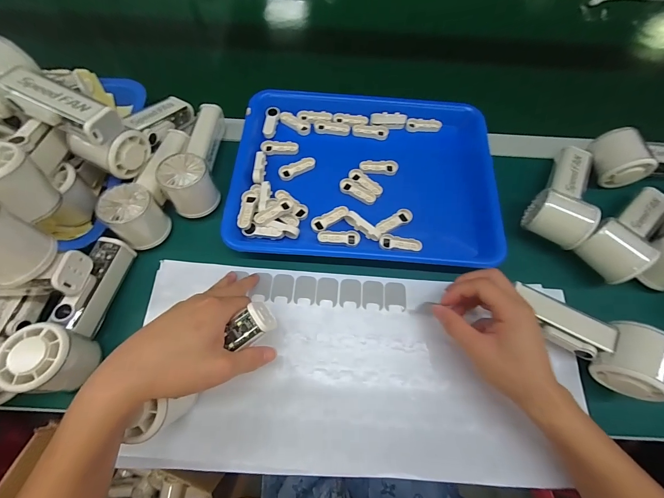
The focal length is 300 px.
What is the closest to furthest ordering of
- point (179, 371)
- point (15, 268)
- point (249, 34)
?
point (179, 371), point (15, 268), point (249, 34)

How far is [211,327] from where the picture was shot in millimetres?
243

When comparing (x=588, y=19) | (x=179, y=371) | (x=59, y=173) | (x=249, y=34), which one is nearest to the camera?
(x=179, y=371)

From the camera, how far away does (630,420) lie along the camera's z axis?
41.4cm

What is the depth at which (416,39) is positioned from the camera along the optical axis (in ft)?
2.74

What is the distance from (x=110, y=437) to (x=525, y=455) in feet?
1.15

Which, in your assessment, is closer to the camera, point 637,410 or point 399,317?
point 399,317

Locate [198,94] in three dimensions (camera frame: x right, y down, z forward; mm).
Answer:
(-445, -517, 1001)

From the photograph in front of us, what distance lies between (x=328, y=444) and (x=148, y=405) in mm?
169

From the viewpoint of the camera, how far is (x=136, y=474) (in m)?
0.83

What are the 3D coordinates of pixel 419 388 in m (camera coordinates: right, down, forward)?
(0.092, 0.146, 0.314)

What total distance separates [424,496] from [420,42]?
3.307 feet

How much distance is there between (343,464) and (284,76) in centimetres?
109.4

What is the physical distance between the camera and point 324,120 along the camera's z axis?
1.439 ft

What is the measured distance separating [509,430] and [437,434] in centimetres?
6.8

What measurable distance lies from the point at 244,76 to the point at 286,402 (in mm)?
1047

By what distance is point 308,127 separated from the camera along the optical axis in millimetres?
434

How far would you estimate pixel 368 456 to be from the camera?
29.6 centimetres

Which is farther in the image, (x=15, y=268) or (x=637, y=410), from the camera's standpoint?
(x=637, y=410)

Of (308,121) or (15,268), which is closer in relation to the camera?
(15,268)

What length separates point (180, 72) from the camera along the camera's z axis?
0.93m

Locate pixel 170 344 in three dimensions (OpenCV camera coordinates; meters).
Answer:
(-0.119, 0.070, 0.221)

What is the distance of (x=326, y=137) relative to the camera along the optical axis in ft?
1.43
